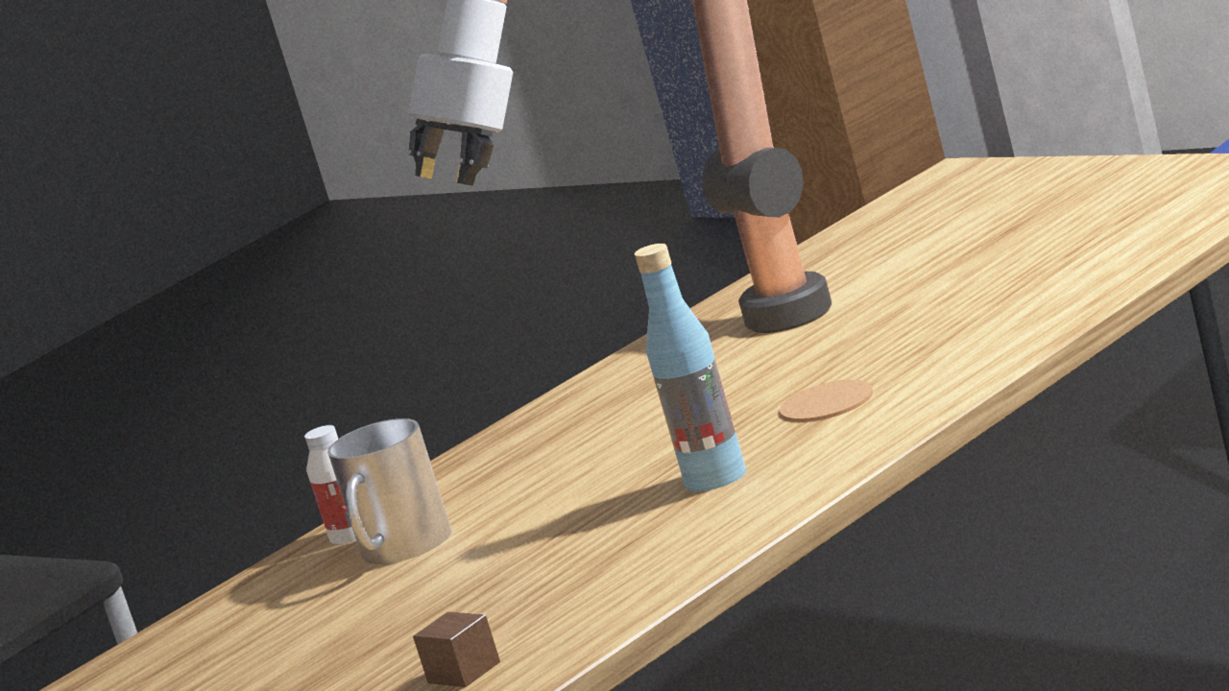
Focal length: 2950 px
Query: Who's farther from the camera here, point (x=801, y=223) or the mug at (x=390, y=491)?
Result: Point (x=801, y=223)
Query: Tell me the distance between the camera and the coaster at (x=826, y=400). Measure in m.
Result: 2.88 m
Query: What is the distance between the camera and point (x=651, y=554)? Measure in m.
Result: 2.64 m
